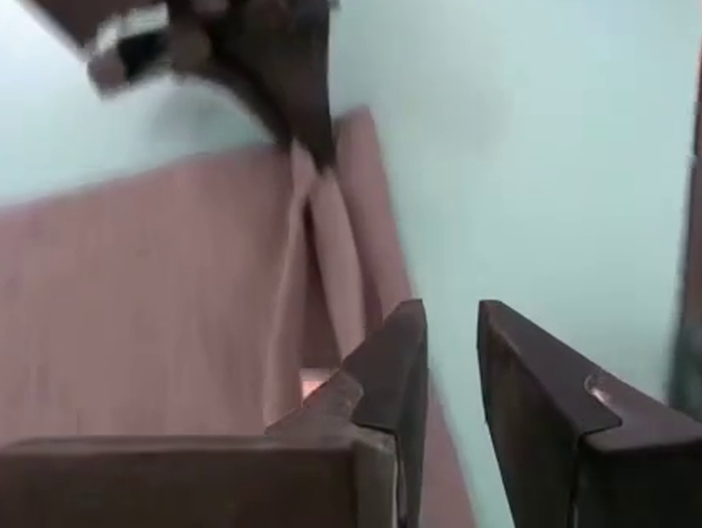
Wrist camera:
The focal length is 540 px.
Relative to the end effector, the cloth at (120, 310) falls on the left.
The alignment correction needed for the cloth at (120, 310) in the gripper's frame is 13.5 centimeters left and 5.9 centimeters down.
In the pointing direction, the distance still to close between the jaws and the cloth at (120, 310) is 11.6 centimeters.
